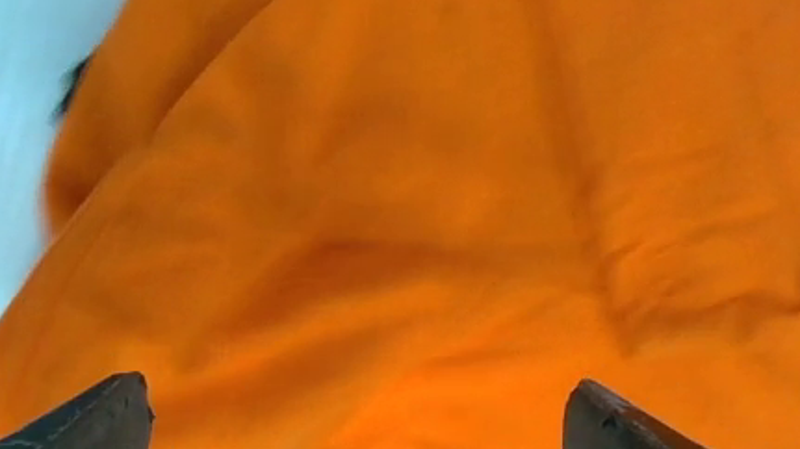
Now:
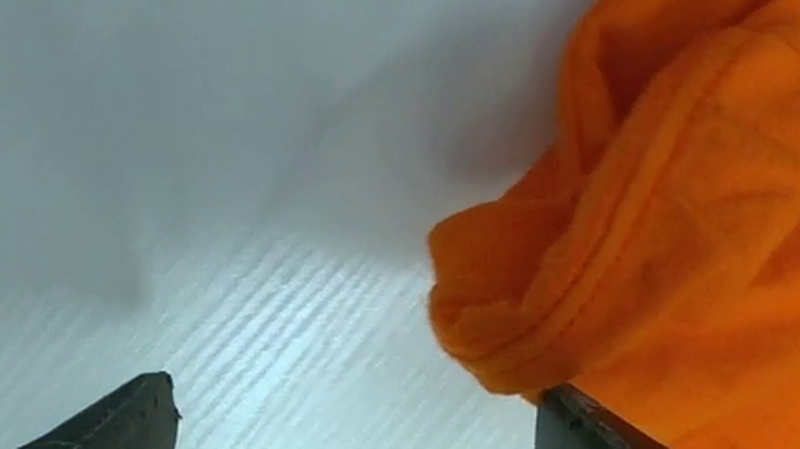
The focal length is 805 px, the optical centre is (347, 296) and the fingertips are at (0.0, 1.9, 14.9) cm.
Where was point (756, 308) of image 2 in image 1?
[261, 347]
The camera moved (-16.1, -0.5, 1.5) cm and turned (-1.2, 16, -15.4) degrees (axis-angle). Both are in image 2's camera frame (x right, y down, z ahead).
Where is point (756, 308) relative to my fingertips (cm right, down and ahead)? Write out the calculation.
Match in image 1: (261, 347)
Lens distortion: small
Without the rotation = (261, 347) rotated by (1.2, -16, 15.4) degrees = (14, 275)
Parallax in x = 14 - 756 = -742 px
Pixels from centre = 14 - 347 = -333 px
Depth = (focal length * move right - pixels from centre * move ahead) / parallax = (805 * (-16.1) - (-333) * 1.5) / (-742) = (-12960.5 - (-499.5)) / (-742) = -12461 / (-742) = 16.8 cm
Right of the camera = (x - centre x) * depth / focal length = (756 - 347) * 16.8 / 805 = 8.5 cm
Down from the camera = (y - centre y) * depth / focal length = (308 - 296) * 16.8 / 805 = 0.3 cm
From the fingertips = (right, down, depth) - fingertips = (8.5, 0.3, 16.8) - (0.0, 1.9, 14.9) = (8.5, -1.6, 1.9) cm
If I closed now, would that point be between the fingertips? no
